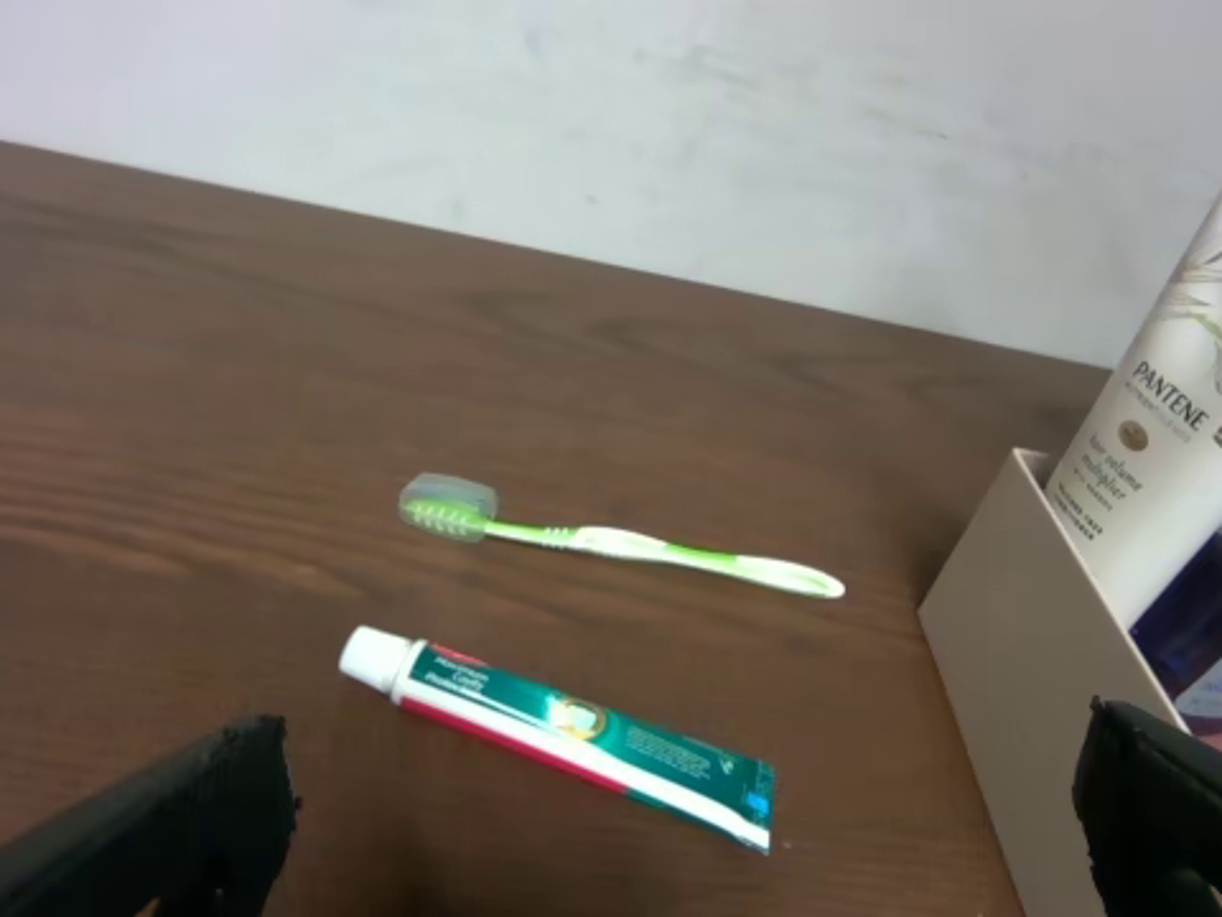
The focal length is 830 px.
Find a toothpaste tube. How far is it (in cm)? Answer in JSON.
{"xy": [563, 734], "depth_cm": 25.7}
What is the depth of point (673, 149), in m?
0.547
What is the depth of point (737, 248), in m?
0.592
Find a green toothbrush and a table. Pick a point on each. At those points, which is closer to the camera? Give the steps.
Green toothbrush: at (612, 541), depth ≈ 34.8 cm
Table: at (586, 854), depth ≈ 24.3 cm
Depths: 24.3 < 34.8
Closer to the camera: table
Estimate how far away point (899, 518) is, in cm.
42.5
